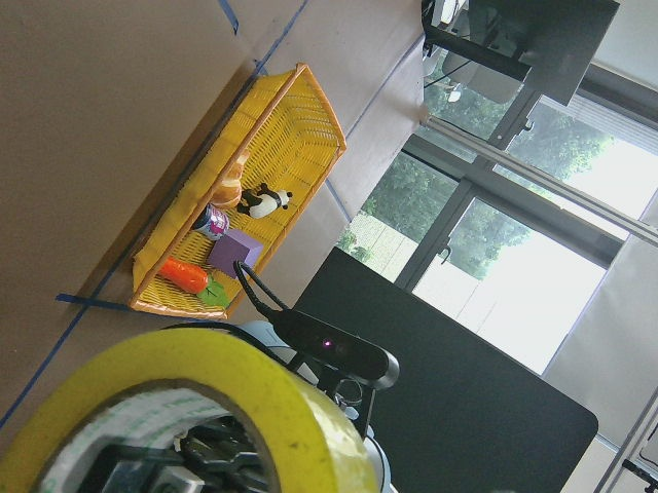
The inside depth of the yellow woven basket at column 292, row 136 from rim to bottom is 59 millimetres.
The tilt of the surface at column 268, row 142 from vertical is 89°.
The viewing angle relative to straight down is 73°.
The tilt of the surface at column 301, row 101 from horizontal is 65°.
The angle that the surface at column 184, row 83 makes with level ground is 0°.
